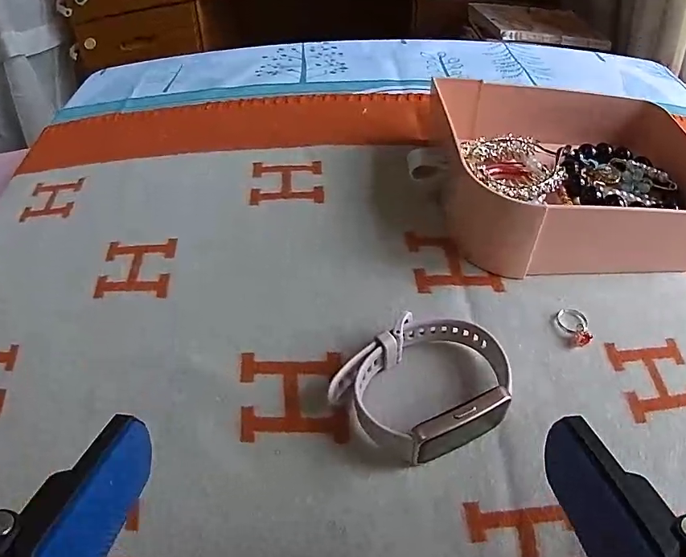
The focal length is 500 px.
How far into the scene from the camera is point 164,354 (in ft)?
0.73

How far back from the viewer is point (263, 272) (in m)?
0.26

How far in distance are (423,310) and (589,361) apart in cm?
8.5

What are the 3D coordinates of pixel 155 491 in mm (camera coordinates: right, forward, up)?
(-76, 177, -86)

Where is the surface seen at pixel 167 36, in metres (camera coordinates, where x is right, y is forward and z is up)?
(-0.419, 1.032, 0.580)

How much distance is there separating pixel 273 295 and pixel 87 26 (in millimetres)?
1136

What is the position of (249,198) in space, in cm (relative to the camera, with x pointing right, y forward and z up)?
(-5.7, 29.6, 4.9)

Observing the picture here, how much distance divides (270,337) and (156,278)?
0.08m

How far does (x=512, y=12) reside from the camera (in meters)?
0.84

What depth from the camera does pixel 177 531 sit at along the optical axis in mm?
166

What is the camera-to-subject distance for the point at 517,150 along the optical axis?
299 mm

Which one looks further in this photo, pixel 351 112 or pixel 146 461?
pixel 351 112

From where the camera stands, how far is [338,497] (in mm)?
176

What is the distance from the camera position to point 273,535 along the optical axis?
16.6cm

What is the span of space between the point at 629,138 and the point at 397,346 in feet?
0.83

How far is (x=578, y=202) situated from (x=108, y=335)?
0.909ft

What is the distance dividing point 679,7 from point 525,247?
663mm

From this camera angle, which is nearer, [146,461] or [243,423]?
[146,461]

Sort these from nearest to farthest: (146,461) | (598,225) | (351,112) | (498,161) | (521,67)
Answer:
(146,461), (598,225), (498,161), (351,112), (521,67)

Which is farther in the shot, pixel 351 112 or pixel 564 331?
pixel 351 112

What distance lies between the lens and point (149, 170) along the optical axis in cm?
32.2

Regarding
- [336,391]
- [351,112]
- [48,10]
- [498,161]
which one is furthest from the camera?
[48,10]

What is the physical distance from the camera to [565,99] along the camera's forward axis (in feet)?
0.99
